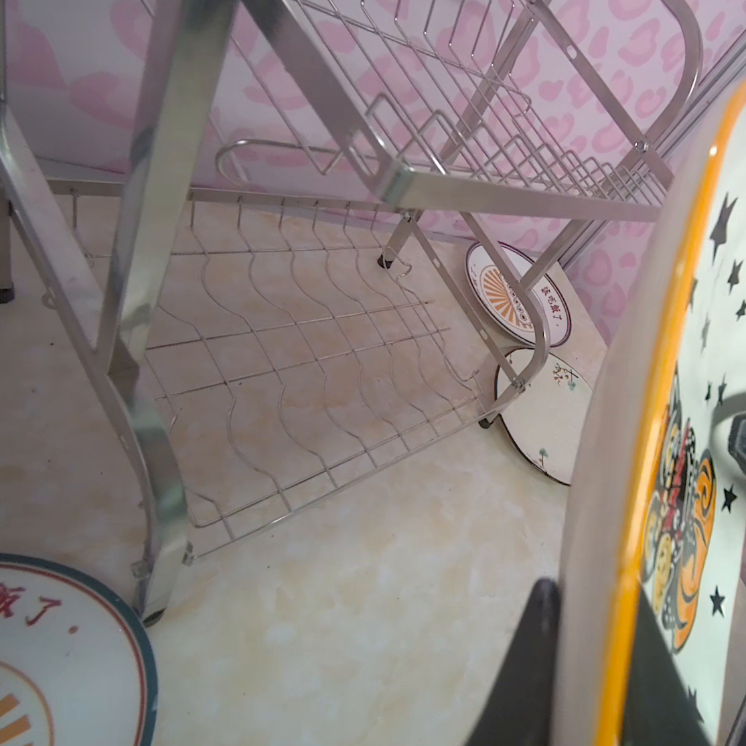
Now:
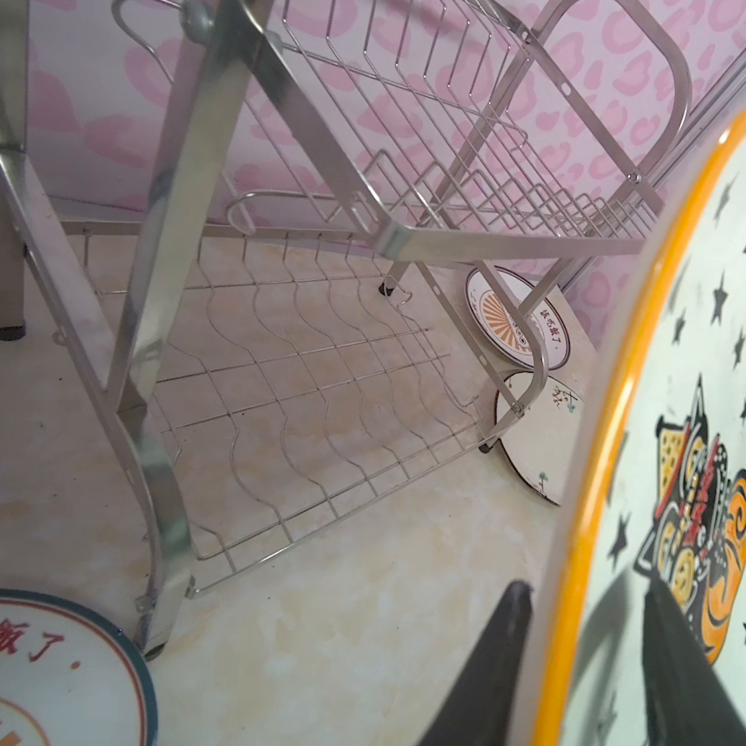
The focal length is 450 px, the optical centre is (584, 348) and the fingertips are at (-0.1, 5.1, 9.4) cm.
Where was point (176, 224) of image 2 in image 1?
[161, 170]
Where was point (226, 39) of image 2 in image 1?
out of view
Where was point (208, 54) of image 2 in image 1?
out of view
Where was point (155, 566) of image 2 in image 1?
[150, 532]
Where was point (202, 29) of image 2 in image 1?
out of view
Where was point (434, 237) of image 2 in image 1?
[438, 183]
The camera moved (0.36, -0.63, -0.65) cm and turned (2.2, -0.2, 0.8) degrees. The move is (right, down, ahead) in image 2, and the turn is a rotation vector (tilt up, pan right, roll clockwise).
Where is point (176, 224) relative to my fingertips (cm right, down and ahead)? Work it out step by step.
In image 1: (161, 170)
Lens distortion: small, but non-square pixels can throw off triangulation
Estimated depth ≈ 15.1 cm
Right of the camera ≈ -13.7 cm
Down from the camera ≈ -3.9 cm
From the fingertips = (right, down, depth) - fingertips = (-13.7, -3.9, 15.1) - (-0.1, 5.1, 9.4) = (-13.6, -9.0, 5.7) cm
Would closing now pinch that exact spot? no
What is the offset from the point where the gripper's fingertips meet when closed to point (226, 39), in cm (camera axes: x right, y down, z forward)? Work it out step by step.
In image 1: out of view, so can't triangulate
Estimated depth ≈ 12.0 cm
Right of the camera ≈ -9.6 cm
Down from the camera ≈ -7.8 cm
From the fingertips = (right, down, depth) - fingertips = (-9.6, -7.8, 12.0) - (-0.1, 5.1, 9.4) = (-9.5, -12.9, 2.6) cm
Would closing now pinch that exact spot? no
